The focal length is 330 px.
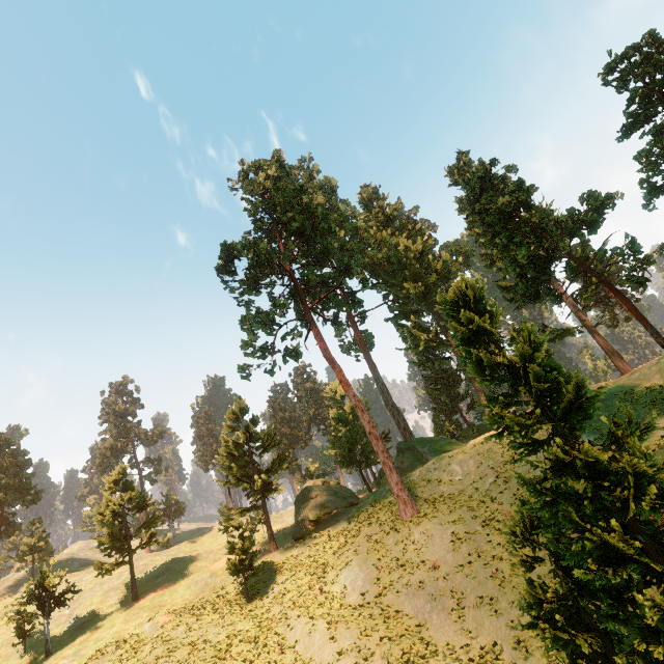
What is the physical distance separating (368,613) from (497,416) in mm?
19020

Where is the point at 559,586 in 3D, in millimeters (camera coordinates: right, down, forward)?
(7261, 8121, 10586)

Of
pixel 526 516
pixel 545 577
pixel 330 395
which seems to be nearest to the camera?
pixel 526 516

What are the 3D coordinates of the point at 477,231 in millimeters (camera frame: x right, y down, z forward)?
(21281, -14616, 48469)

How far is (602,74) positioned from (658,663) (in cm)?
3582

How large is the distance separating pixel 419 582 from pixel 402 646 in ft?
12.4

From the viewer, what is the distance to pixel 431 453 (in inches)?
1617

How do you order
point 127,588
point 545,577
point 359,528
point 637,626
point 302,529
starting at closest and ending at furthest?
1. point 637,626
2. point 545,577
3. point 359,528
4. point 302,529
5. point 127,588

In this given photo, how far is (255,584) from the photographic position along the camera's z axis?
96.9ft

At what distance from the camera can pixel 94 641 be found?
28281mm

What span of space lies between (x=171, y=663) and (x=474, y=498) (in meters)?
24.9

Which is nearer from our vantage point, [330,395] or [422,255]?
[422,255]

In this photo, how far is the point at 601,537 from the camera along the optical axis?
27.2 ft

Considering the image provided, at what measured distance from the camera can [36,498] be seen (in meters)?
55.0

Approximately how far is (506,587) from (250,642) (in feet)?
55.8

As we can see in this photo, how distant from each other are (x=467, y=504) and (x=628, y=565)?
2129cm

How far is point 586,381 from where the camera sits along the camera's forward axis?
9.88m

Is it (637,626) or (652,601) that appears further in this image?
(637,626)

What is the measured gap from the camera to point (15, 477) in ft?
179

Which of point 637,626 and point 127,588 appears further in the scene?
point 127,588

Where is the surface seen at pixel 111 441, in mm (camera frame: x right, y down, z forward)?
(-40674, 20193, 61250)

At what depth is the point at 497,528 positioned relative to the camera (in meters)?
23.5

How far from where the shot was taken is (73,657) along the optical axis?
88.2 ft
